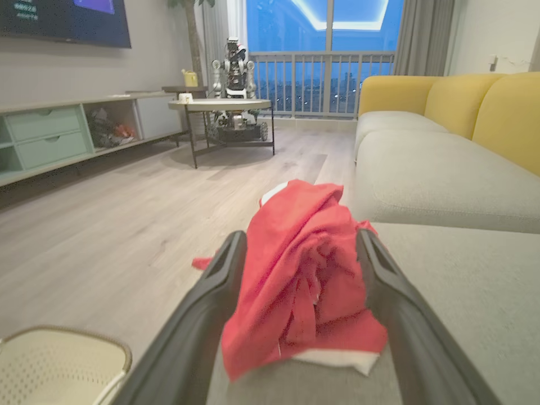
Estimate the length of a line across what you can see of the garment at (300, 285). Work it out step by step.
True span ≈ 19.0 cm
Edges: (296, 180), (304, 360)
Apparent span = sqrt((304 - 296)^2 + (360 - 180)^2) = 180 px
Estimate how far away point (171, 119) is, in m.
2.355
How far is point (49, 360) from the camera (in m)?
0.594
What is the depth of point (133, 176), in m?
1.833
